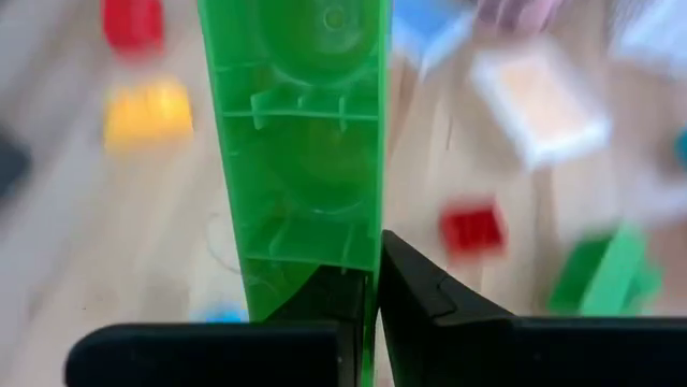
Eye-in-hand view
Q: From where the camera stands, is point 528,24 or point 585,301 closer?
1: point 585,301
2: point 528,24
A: 1
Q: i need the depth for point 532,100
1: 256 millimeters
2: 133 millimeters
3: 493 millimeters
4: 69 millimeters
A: 1
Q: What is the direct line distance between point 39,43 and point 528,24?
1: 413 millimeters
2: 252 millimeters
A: 1
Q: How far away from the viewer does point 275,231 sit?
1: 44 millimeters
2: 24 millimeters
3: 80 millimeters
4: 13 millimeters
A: 3
